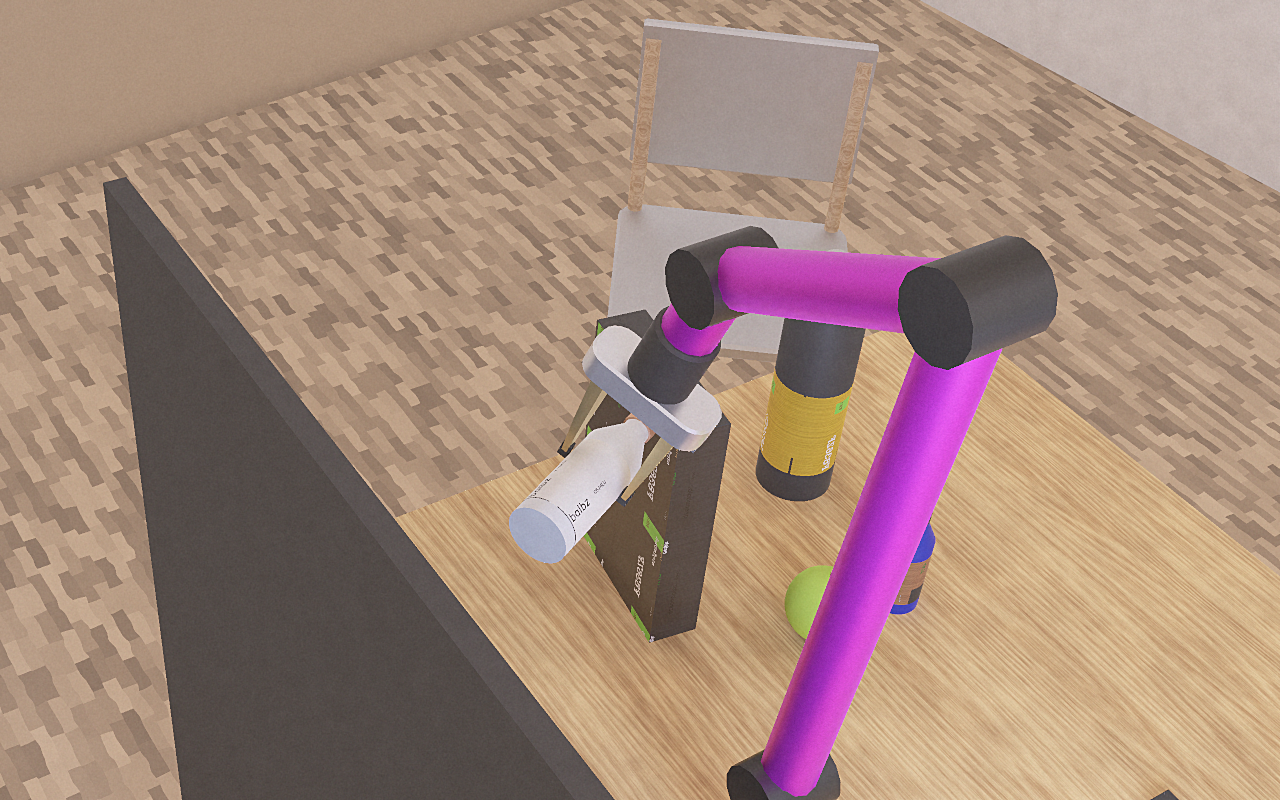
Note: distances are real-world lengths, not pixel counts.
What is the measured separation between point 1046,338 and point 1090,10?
1.273 meters

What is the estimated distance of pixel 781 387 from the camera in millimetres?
1845

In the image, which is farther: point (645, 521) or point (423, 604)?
point (645, 521)

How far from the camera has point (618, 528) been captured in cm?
175.0

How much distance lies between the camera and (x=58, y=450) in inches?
127.26

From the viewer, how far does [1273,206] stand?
171.30 inches

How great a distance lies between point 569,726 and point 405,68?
10.179 ft

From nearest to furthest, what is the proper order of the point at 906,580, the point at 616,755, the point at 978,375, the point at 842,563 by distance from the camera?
the point at 978,375 → the point at 842,563 → the point at 616,755 → the point at 906,580

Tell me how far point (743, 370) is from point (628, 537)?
6.296 ft

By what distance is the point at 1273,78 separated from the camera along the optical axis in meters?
4.298

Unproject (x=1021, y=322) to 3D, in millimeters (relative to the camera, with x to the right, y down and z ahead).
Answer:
(228, -46, 1009)

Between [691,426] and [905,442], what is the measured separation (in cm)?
33.8

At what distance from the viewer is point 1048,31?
4757 millimetres

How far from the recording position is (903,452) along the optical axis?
109.6 centimetres

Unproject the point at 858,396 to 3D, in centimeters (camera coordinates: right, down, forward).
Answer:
(27.0, -0.4, 208.3)

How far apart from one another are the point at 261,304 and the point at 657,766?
7.378ft

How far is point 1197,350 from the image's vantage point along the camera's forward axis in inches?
151.12

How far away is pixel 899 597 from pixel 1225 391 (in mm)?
2205

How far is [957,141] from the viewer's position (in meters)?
4.447

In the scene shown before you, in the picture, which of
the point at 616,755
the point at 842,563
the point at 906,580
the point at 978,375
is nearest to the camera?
the point at 978,375

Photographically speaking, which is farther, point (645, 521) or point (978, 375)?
point (645, 521)

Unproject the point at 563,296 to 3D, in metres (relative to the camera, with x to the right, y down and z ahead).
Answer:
(-0.171, -0.231, 3.762)
